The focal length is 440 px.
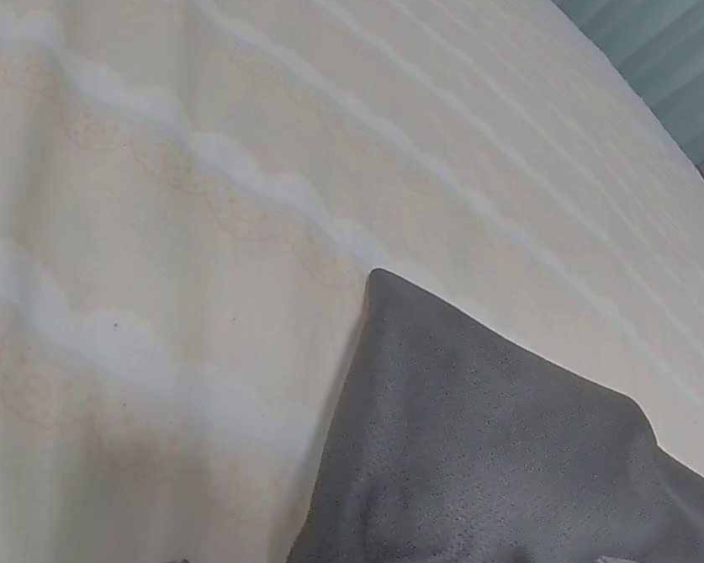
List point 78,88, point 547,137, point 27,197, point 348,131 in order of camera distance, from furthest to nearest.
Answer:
point 547,137 > point 348,131 > point 78,88 > point 27,197

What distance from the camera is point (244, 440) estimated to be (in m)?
0.10

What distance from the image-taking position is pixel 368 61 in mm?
230

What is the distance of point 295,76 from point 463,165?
9.7 cm

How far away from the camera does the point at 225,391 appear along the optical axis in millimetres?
108

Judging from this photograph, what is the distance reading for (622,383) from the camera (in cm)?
22.4

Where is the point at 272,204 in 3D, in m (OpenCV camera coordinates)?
(-0.026, -0.026, 0.146)

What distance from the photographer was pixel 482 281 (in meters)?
0.19

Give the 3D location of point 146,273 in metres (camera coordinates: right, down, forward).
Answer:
(-0.054, -0.003, 0.112)

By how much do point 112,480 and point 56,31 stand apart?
151mm

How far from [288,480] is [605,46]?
5.459 ft

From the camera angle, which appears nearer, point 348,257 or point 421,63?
point 348,257

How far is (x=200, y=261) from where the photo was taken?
0.12 metres

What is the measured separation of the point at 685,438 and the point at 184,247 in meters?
0.33

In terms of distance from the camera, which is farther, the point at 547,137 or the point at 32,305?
the point at 547,137

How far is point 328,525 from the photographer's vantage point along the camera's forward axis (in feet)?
0.33

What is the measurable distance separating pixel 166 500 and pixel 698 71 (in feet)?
5.93

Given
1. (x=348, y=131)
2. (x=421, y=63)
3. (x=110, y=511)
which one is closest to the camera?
(x=110, y=511)

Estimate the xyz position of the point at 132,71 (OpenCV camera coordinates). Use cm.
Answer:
(-7.7, -7.5, 14.2)

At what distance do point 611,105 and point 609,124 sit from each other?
0.14 m

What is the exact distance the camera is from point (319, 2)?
236 mm

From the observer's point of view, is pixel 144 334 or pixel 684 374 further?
pixel 684 374

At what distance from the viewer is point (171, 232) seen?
0.12 meters
